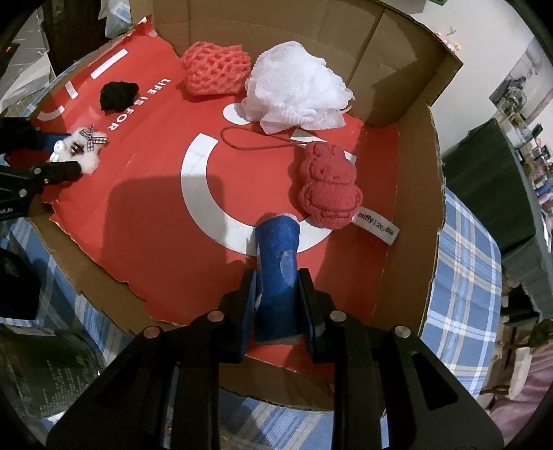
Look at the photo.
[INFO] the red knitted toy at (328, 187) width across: 4cm
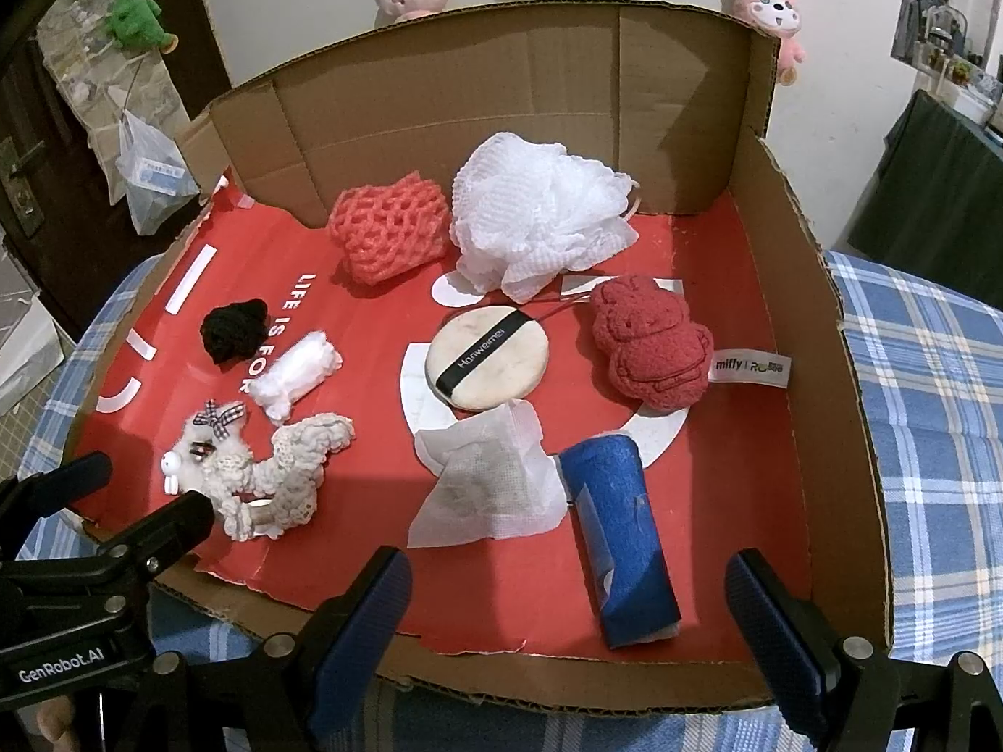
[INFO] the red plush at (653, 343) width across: 4cm
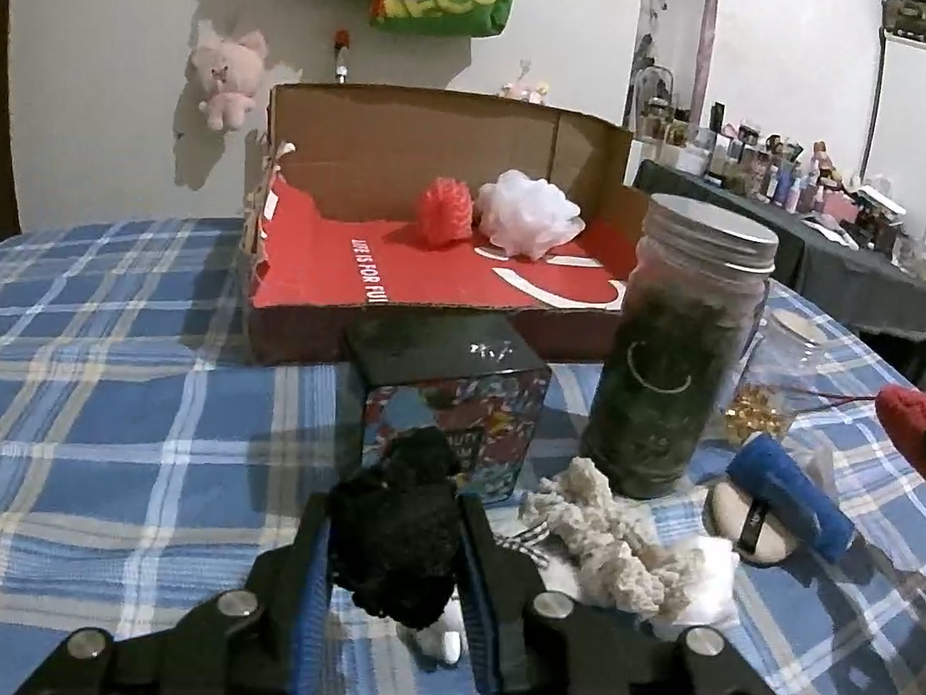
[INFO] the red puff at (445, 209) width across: 5cm
